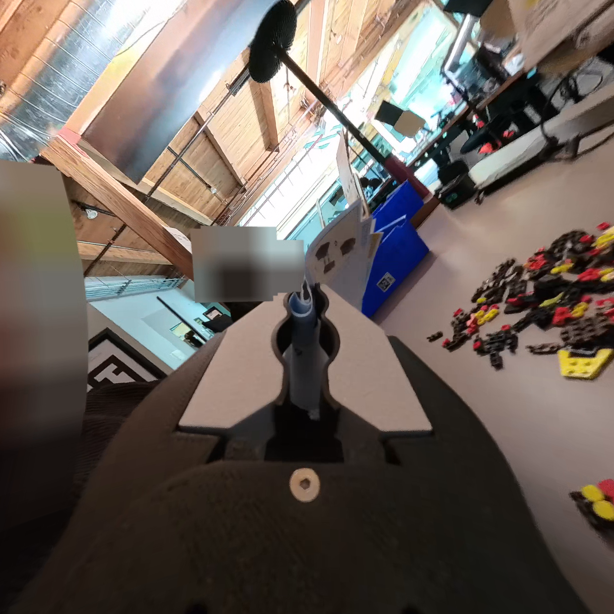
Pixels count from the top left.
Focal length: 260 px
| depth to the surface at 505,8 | 137.2 cm. |
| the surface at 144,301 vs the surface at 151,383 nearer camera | The surface at 151,383. |
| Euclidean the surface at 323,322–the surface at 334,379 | 3.3 cm. |
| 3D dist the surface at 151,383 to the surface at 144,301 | 539.7 cm. |
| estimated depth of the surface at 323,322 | 10.6 cm. |
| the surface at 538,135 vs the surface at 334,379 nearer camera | The surface at 334,379. |
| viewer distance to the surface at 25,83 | 146.7 cm. |
